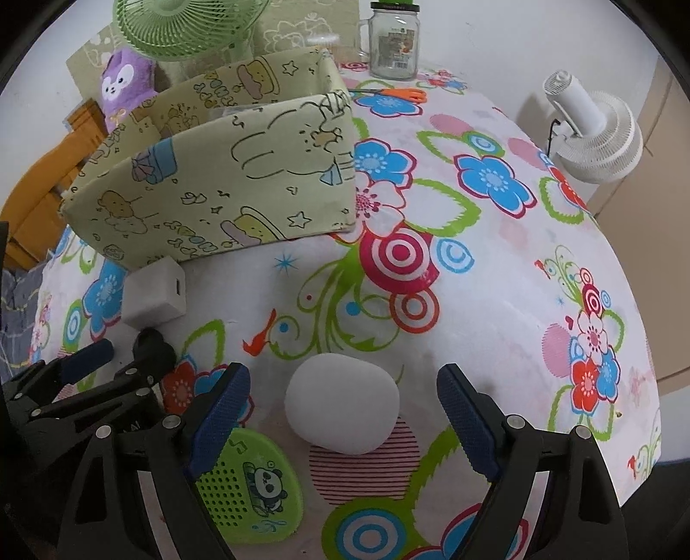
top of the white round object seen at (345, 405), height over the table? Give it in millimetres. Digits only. 18
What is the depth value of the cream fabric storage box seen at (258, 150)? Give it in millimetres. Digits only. 105
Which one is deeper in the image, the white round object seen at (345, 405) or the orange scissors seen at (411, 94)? orange scissors
